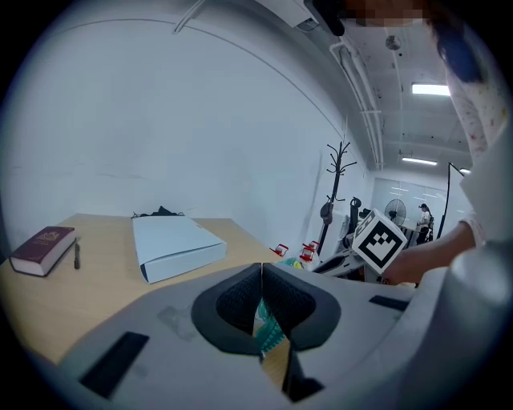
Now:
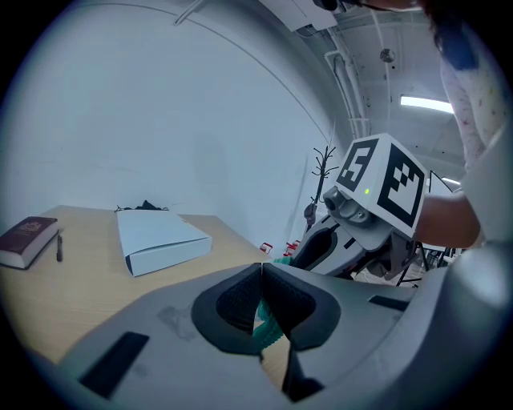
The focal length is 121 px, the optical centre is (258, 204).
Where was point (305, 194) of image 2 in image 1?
[321, 193]
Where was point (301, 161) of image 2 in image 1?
[315, 159]
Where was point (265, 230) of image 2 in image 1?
[281, 231]
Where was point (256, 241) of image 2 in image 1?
[271, 243]
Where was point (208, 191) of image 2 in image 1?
[222, 195]
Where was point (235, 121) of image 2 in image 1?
[245, 123]
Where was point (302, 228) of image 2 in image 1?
[319, 228]
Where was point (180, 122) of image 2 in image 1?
[191, 128]
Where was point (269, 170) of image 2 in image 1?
[283, 171]
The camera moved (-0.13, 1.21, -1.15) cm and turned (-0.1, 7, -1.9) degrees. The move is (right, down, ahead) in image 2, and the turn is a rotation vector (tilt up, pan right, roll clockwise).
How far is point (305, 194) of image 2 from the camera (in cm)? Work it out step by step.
Same point in image 1: (321, 193)
Lens distortion: small
Corrected for the turn = (321, 193) rotated by (0.1, -7, 1.9) degrees = (304, 195)
Parallax in x = 304 − 305 = -1 px, too small to triangulate
Depth by eye ≈ 160.9 cm
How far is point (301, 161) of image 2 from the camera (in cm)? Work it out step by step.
Same point in image 1: (315, 159)
Lens distortion: too large to triangulate
Depth by eye ≈ 138.5 cm
